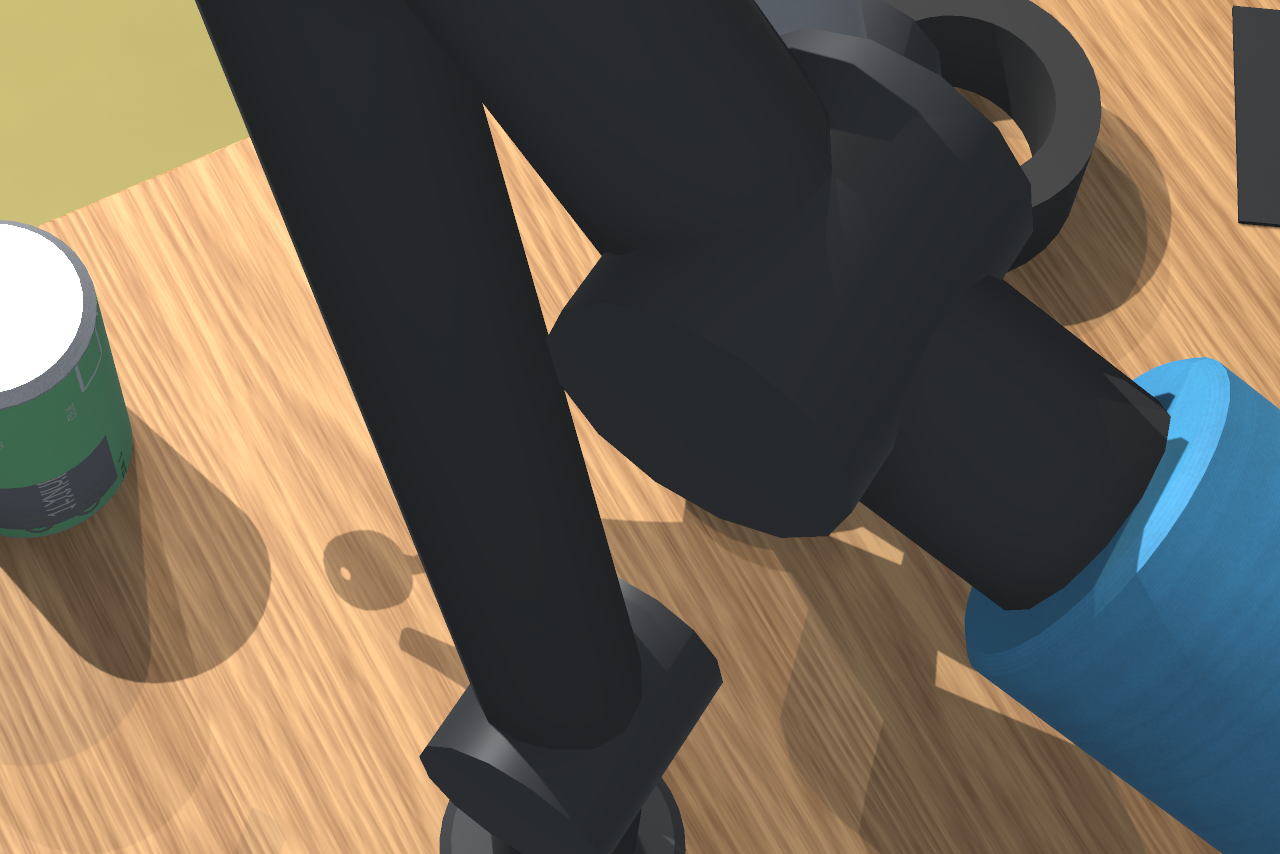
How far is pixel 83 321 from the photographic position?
89.9 cm

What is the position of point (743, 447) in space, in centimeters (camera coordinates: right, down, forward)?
(1.8, 0.4, 47.5)

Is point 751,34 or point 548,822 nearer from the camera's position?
point 751,34

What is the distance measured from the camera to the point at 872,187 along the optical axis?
18.35 inches

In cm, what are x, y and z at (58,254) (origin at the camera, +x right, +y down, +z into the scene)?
(-19.8, -5.9, 90.9)

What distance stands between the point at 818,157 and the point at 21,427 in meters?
0.500

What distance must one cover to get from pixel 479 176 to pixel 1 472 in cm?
41.0

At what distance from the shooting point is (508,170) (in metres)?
1.063

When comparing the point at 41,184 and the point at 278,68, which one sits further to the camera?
the point at 41,184

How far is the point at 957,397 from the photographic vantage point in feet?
1.555

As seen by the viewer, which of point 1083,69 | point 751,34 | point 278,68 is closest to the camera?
point 751,34

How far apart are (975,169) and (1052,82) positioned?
1.890 ft

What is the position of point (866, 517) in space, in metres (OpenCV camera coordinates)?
(0.085, 0.034, 1.002)

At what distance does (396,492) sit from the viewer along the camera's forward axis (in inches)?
26.11

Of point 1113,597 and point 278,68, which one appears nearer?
point 1113,597

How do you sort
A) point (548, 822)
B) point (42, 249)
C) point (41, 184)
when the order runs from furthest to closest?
point (41, 184), point (42, 249), point (548, 822)

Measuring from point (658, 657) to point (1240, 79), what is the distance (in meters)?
0.451

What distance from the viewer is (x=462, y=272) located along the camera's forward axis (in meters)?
0.581

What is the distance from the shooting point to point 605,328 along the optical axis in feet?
1.535

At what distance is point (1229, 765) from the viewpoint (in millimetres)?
484

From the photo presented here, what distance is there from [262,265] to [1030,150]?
1.021ft

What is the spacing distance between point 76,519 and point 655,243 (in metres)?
0.556

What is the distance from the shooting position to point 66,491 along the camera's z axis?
0.954 metres
